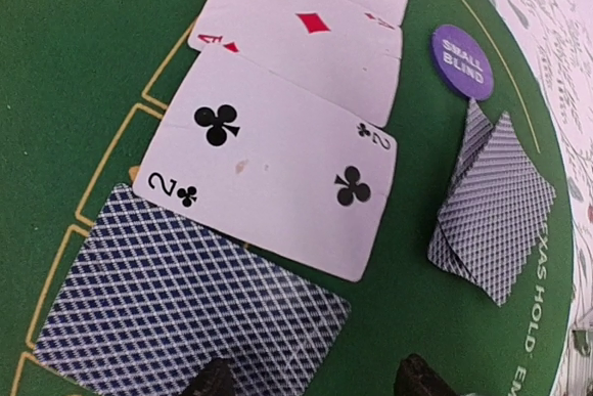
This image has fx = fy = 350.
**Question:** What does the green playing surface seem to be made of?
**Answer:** felt or fabric

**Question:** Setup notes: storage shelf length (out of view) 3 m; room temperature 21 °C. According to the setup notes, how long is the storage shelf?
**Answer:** The storage shelf is 3 m long.

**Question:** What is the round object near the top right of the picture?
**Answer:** a purple small blind button

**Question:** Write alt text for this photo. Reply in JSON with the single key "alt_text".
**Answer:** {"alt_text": "Close-up of playing cards, some face up and some face down, on a green poker mat with a round marker nearby."}

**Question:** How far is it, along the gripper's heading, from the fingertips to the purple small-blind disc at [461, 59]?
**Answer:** About 11.9 cm

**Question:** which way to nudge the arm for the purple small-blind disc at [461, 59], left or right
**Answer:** Right

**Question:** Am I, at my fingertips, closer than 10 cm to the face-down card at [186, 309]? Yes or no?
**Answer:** Yes

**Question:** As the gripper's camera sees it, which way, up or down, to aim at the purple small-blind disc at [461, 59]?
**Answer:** Up

